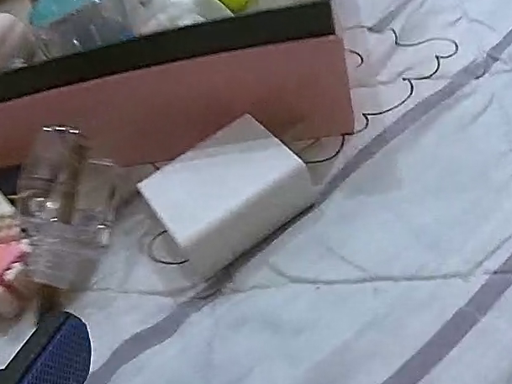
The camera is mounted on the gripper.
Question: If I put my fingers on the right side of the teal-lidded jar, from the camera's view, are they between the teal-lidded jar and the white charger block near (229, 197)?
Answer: yes

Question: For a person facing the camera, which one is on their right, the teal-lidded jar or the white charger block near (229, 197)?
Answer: the teal-lidded jar

